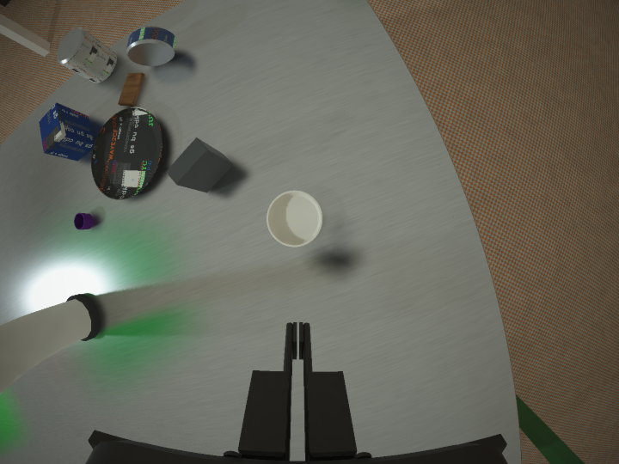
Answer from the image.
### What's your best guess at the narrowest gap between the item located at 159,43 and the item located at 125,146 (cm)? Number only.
8.0

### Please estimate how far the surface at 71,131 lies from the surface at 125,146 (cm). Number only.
10.9

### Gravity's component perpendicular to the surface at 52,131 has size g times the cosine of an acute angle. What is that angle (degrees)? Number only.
0

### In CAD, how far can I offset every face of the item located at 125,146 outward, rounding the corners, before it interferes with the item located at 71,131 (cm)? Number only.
1.3

